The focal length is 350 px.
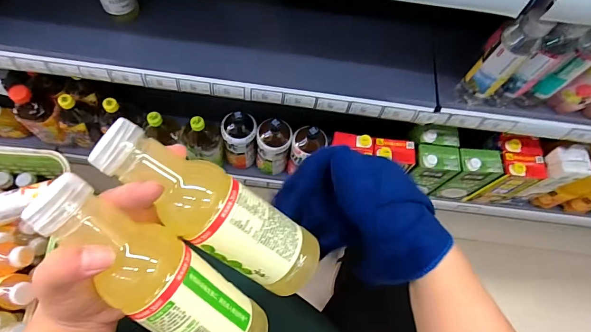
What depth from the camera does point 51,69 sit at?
0.66 m

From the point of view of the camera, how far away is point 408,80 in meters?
1.04

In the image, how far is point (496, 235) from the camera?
1.70 meters

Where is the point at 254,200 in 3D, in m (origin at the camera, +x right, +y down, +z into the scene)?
(-0.034, 0.028, 0.284)

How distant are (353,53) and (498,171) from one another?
1.680 ft

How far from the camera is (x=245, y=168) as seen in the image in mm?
959

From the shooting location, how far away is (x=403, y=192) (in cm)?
32.3

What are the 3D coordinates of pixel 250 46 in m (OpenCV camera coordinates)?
(-0.141, -0.363, 1.075)

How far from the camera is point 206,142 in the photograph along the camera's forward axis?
0.84 meters

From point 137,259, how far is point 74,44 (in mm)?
804

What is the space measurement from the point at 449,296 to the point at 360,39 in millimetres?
894

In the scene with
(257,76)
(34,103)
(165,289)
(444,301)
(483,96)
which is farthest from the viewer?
(257,76)

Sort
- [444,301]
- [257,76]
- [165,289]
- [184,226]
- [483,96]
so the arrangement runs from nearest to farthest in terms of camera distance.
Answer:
[165,289], [184,226], [444,301], [483,96], [257,76]

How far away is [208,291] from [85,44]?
2.735 ft

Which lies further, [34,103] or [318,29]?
[318,29]

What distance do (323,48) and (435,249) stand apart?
0.88m

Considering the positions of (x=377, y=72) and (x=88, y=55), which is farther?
(x=377, y=72)

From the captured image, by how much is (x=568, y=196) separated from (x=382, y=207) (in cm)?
87.7

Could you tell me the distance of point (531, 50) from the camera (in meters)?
0.57

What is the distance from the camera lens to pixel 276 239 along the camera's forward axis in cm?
28.6

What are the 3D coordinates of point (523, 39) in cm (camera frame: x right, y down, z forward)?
(33.5, -18.8, 55.1)

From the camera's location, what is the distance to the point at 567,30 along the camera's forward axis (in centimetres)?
55.3

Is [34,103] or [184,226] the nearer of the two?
[184,226]
